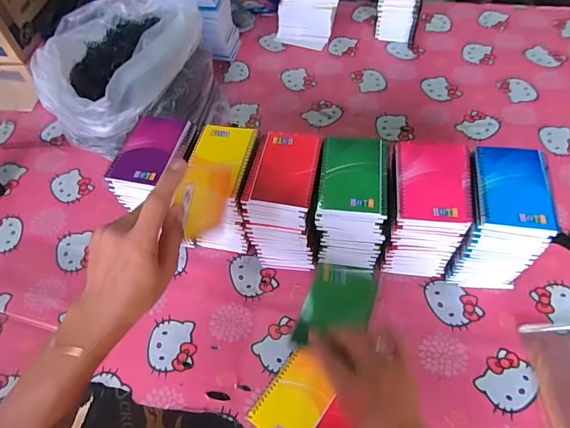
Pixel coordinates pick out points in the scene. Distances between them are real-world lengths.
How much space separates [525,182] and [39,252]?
0.788 metres

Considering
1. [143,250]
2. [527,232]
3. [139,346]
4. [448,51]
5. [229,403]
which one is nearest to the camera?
[143,250]

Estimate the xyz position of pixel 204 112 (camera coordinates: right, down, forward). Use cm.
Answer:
(-17.1, -21.1, 84.2)

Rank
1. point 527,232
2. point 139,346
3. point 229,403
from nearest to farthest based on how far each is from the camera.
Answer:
point 527,232 < point 229,403 < point 139,346

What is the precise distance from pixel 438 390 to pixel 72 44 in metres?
0.943

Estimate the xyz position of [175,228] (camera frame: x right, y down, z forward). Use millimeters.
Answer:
(-103, 15, 368)

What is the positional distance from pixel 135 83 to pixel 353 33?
0.618 meters

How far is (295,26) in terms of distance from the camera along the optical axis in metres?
1.028

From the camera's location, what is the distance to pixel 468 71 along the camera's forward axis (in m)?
0.957

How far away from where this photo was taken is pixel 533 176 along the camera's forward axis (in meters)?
0.526

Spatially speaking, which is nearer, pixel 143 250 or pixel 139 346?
pixel 143 250

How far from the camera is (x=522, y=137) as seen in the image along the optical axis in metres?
0.815

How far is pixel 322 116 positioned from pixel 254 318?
1.577 ft

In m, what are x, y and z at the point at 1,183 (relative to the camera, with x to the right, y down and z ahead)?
(-0.575, -0.060, 0.792)

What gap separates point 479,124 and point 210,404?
2.474 ft

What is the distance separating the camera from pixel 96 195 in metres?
0.778

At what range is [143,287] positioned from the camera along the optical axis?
33.9cm

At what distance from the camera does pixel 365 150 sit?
0.575 metres

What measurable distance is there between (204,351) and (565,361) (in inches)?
20.57

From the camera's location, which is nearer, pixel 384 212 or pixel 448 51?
pixel 384 212

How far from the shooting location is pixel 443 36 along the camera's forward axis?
104.6 cm

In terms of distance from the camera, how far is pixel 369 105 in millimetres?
898
